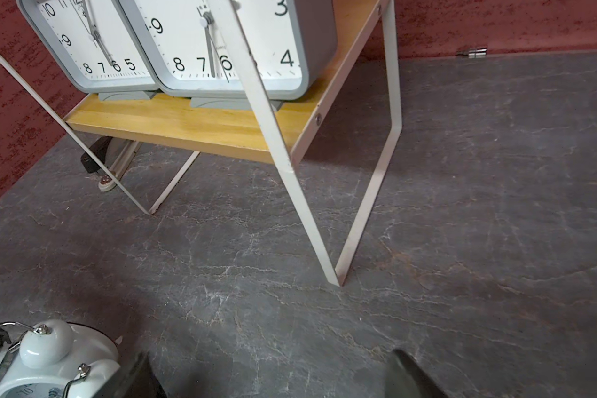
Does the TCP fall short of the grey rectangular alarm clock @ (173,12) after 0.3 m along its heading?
no
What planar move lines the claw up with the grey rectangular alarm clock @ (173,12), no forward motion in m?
0.066 m left and 0.092 m up
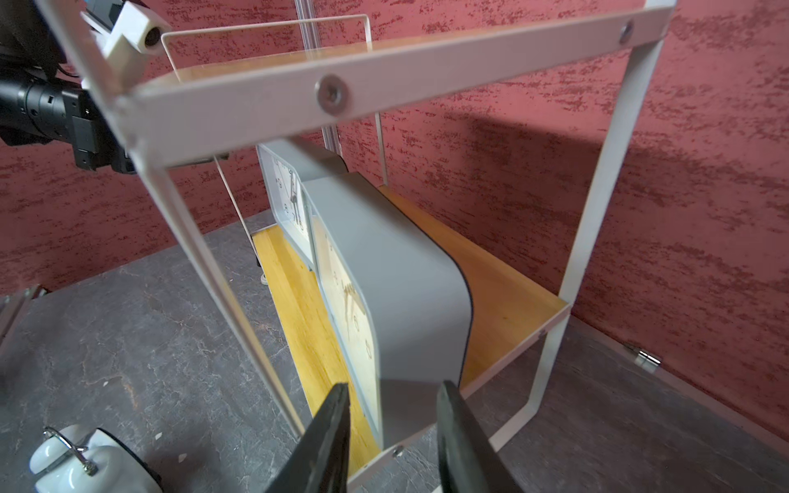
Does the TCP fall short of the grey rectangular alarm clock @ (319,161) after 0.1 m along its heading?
yes
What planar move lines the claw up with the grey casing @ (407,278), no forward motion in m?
0.006 m right and 0.027 m up
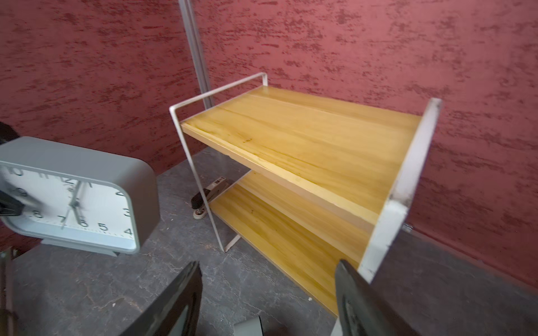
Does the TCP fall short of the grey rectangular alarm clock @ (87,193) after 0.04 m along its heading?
yes
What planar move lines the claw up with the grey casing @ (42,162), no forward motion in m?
0.211 m left and 0.010 m up
